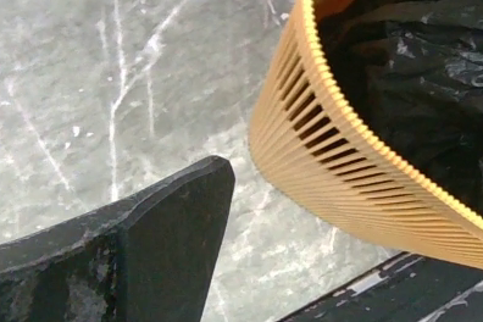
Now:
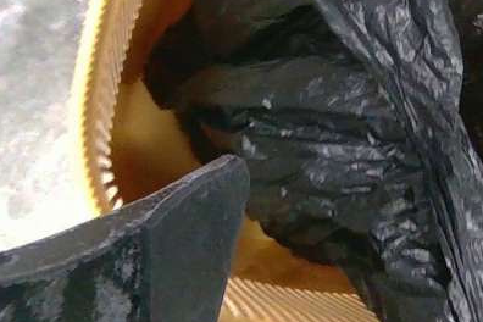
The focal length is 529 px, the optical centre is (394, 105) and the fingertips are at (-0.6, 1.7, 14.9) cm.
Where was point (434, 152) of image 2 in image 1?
out of view
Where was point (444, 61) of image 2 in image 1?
out of view
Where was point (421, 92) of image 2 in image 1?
out of view
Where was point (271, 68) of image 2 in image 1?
[432, 1]
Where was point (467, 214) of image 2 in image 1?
out of view
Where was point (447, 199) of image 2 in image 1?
out of view
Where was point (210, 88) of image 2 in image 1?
[377, 13]
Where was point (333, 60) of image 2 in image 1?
out of view
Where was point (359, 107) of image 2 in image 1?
out of view
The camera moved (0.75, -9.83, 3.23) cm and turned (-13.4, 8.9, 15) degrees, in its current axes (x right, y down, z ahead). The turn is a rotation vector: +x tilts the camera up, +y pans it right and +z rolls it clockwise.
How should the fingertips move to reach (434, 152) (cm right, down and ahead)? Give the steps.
In image 1: out of view, so can't triangulate
Depth by eye ≈ 17.0 cm
Right of the camera = (x − centre x) × depth ÷ focal length = (434 − 394) × 17.0 ÷ 529 = 1.3 cm
Down from the camera = (y − centre y) × depth ÷ focal length = (152 − 105) × 17.0 ÷ 529 = 1.5 cm
Offset = (right, down, depth) − fingertips = (1.3, 1.5, 17.0) − (-0.6, 1.7, 14.9) = (1.9, -0.2, 2.1) cm
Would the fingertips close on that exact spot? no
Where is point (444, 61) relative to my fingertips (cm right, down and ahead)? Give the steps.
In image 1: out of view, so can't triangulate
Depth by eye ≈ 16.0 cm
Right of the camera = (x − centre x) × depth ÷ focal length = (444 − 394) × 16.0 ÷ 529 = 1.5 cm
Down from the camera = (y − centre y) × depth ÷ focal length = (61 − 105) × 16.0 ÷ 529 = -1.3 cm
Offset = (right, down, depth) − fingertips = (1.5, -1.3, 16.0) − (-0.6, 1.7, 14.9) = (2.1, -3.0, 1.1) cm
Would the fingertips close on that exact spot? no
